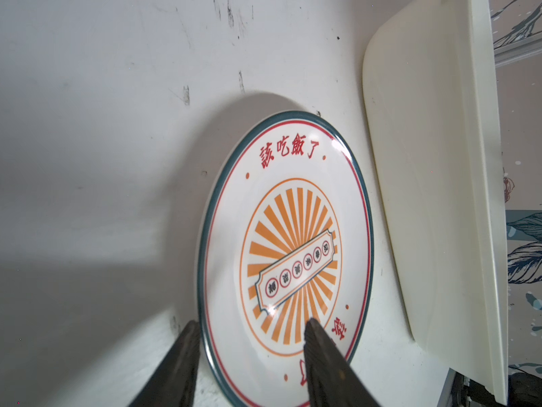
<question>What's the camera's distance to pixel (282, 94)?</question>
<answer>16.5 centimeters</answer>
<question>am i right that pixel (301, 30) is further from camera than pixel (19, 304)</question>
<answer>yes</answer>
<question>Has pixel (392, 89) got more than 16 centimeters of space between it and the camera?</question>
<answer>yes</answer>
